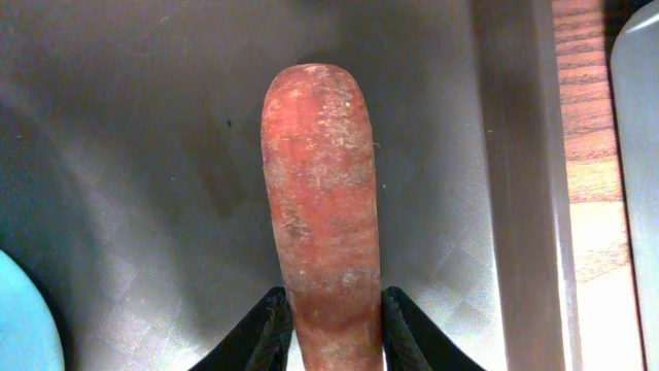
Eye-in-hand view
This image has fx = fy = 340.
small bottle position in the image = not in the image
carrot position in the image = (320, 196)
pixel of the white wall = white wall not found
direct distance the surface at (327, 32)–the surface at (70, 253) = 101 millimeters
